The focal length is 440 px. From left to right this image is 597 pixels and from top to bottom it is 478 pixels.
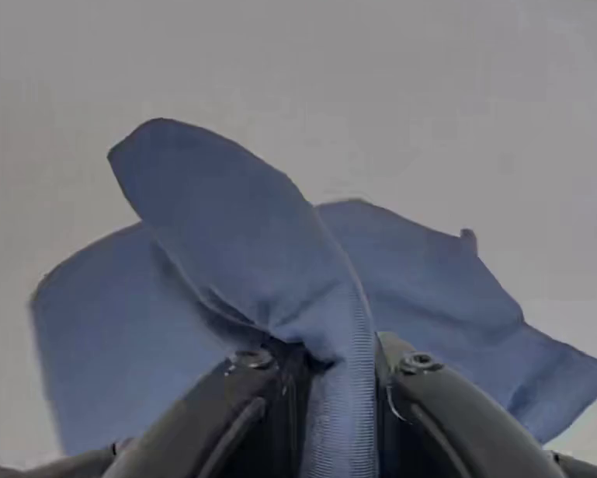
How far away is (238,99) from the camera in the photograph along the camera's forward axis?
28.1 centimetres

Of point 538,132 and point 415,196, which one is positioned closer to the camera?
point 415,196

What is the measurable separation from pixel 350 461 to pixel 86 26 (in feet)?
1.14

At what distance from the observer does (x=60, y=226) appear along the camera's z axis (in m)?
0.23

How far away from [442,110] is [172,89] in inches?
7.54

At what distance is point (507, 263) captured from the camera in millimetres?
241

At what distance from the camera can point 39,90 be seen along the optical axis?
26.9cm

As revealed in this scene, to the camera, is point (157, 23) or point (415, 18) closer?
point (157, 23)

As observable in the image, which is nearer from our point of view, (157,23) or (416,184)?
(416,184)

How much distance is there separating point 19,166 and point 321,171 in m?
0.19

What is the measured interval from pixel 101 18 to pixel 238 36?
0.388ft

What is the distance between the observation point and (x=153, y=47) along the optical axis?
0.971 feet

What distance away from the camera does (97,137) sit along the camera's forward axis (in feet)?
0.84

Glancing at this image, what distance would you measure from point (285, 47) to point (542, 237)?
0.23m

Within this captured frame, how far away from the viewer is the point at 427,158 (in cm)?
27.4

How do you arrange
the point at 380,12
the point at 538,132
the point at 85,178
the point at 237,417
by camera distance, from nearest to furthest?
1. the point at 237,417
2. the point at 85,178
3. the point at 538,132
4. the point at 380,12

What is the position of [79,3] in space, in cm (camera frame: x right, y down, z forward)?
(-19.4, -18.9, 31.3)

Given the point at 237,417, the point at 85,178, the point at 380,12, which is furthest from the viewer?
the point at 380,12

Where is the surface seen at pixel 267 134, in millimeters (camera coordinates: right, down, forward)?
(-20, -64, 270)

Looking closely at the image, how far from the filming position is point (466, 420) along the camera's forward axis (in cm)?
7.3

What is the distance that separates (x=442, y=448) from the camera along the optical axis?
0.228 ft

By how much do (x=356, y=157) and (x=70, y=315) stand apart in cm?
18.5

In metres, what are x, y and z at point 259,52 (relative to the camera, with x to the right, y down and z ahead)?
(-0.031, -0.135, 0.303)
